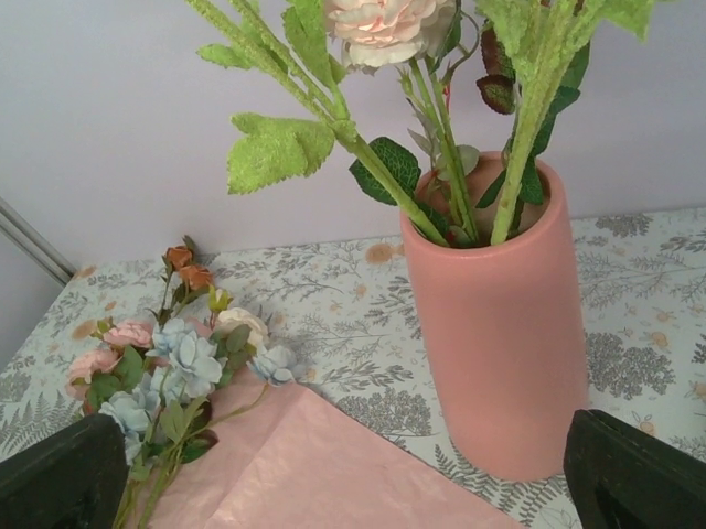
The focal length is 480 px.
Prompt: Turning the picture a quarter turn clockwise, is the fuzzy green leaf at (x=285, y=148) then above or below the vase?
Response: Above

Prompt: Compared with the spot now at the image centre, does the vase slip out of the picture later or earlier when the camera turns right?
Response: Later

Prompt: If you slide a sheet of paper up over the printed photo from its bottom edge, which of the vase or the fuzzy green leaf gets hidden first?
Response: The vase

